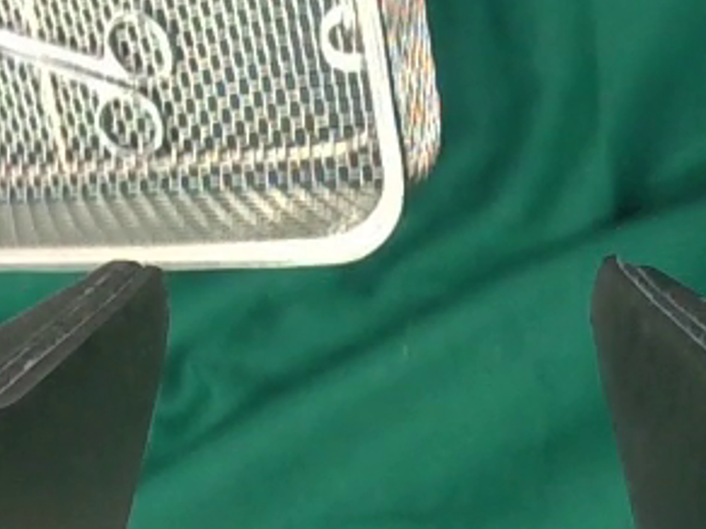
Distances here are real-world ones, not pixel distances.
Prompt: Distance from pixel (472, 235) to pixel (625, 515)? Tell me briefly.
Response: The distance is about 11.1 centimetres.

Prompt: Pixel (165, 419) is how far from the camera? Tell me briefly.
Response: 43.3 centimetres from the camera.

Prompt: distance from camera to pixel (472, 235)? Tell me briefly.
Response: Somewhere near 34.2 centimetres.

